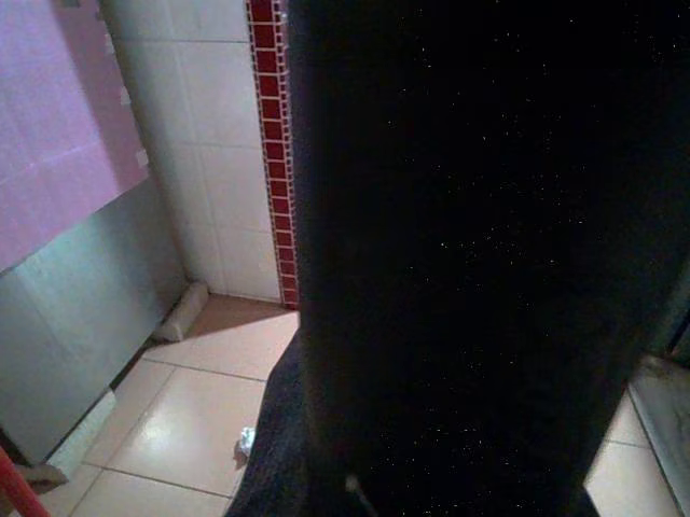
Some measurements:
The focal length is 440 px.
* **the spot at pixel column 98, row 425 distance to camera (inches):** 36.6
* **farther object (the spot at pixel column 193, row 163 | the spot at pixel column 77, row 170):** spot at pixel column 193, row 163
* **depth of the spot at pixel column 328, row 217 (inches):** 2.5
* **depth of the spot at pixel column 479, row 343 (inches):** 2.5
